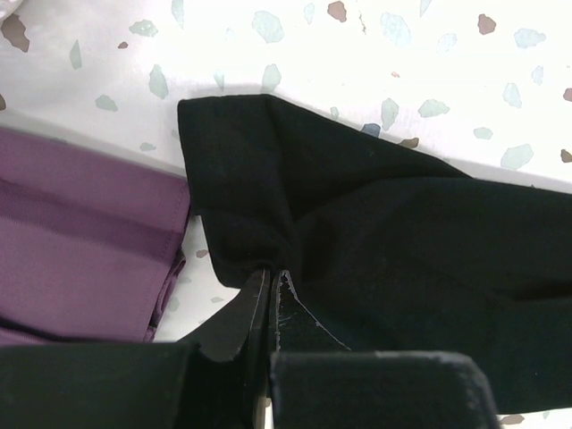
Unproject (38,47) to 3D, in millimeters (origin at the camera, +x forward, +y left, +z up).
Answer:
(176, 129, 87)

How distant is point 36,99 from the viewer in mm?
184

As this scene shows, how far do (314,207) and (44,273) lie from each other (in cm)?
14.5

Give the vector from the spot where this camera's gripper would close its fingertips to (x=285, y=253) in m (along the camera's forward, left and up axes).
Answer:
(0.036, -0.005, 0.005)

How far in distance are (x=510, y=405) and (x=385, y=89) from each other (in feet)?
0.81

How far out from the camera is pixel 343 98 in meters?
0.19

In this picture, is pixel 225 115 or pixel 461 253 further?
pixel 461 253

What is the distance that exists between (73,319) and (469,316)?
0.24 m

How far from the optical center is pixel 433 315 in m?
0.23

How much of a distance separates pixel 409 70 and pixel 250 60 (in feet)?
0.28

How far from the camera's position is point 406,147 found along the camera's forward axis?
7.79 inches

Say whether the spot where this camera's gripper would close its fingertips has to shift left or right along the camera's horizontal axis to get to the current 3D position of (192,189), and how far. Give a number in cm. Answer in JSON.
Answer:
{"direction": "left", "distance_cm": 4.5}

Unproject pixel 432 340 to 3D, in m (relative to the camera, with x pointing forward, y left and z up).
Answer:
(0.240, -0.098, -0.086)

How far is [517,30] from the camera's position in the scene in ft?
0.60

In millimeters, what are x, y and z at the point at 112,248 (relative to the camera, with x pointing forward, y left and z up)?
(172, 89, -15)

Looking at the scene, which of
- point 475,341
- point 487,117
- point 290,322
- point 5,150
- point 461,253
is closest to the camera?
point 290,322

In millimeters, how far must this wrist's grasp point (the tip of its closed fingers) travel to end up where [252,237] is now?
38

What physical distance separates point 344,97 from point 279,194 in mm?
64

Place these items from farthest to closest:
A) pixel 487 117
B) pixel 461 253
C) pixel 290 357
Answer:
pixel 461 253
pixel 487 117
pixel 290 357

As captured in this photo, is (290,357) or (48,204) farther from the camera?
(48,204)

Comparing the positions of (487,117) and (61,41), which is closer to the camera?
(61,41)

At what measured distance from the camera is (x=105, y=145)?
19.3 centimetres

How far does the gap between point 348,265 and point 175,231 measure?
4.06 inches

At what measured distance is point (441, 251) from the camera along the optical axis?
0.22 meters

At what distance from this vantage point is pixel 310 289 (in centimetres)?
21.7

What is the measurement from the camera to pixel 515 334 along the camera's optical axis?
0.794ft

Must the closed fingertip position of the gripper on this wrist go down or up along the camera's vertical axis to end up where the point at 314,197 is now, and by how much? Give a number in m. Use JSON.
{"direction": "up", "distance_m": 0.036}
